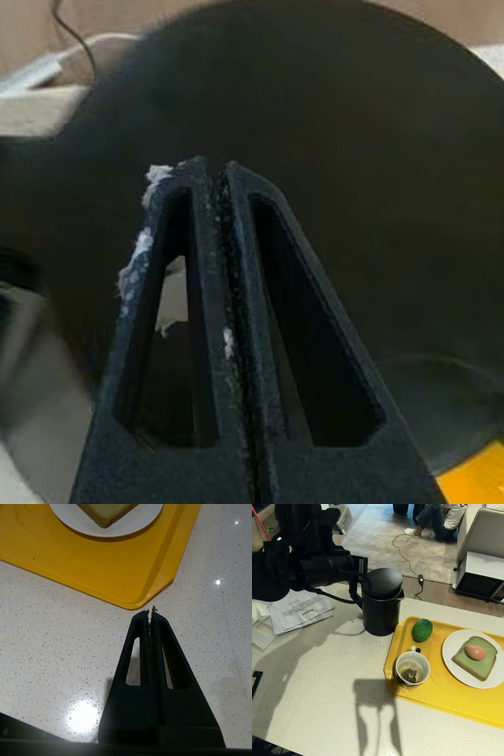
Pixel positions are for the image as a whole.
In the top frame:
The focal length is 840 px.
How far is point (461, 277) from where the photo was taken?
0.20 meters

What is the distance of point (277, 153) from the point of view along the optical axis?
7.47 inches

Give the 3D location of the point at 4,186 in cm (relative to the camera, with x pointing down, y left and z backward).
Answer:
(-1.4, 5.5, -18.0)

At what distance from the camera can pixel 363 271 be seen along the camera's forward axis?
0.628 ft

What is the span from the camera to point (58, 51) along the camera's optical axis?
1.33 metres

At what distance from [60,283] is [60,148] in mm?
33

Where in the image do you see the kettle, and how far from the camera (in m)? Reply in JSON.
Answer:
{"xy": [315, 191], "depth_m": 0.190}

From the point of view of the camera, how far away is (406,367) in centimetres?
18.8

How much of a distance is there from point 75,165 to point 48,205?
0.01 meters

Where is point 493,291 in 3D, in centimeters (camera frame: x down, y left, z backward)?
(0.9, -5.3, -19.6)

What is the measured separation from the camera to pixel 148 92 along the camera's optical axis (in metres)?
0.19

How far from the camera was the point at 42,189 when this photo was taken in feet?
0.59

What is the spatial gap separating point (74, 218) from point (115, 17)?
1.28 m

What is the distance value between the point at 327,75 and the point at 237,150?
0.03 m

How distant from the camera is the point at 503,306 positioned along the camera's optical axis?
0.20m
